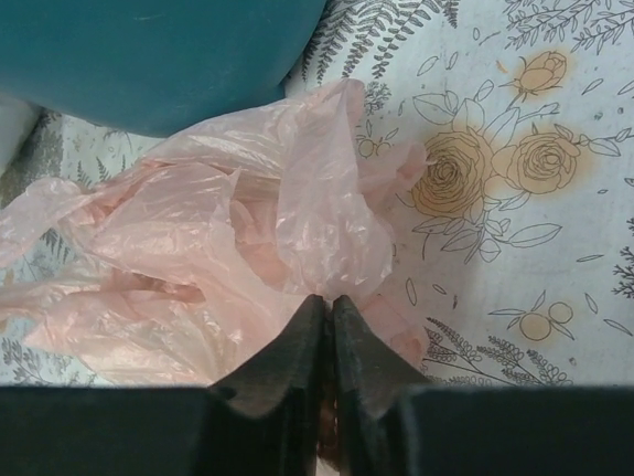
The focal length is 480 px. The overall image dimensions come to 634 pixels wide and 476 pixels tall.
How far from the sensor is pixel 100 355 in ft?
0.845

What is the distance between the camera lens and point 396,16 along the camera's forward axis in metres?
0.251

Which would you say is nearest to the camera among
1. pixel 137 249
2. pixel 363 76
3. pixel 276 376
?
pixel 276 376

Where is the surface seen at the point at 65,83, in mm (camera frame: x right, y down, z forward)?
(-113, -70, 218)

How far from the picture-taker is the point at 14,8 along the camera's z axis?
17.6 centimetres

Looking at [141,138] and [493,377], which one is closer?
[493,377]

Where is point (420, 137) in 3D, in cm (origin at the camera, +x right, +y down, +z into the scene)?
(5.0, -4.8, 23.0)

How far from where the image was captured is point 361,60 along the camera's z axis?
0.260 m

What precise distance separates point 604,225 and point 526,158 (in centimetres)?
4.2

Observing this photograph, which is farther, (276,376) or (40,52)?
(40,52)

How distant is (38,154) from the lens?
19.23 inches

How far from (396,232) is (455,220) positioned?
0.030 m

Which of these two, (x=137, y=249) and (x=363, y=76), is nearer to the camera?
(x=137, y=249)

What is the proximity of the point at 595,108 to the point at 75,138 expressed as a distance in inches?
16.76

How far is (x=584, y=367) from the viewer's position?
17.1 centimetres

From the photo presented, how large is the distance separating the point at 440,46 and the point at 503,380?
0.516 ft

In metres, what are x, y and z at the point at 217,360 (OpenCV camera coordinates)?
(-0.047, 0.058, 0.226)

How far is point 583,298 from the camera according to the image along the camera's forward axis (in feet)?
0.575

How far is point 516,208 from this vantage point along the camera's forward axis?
196mm

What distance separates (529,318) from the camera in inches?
7.30

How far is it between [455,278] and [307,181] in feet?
0.274

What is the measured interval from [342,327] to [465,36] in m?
0.174

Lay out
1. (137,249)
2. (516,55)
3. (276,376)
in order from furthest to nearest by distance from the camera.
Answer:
(137,249)
(516,55)
(276,376)
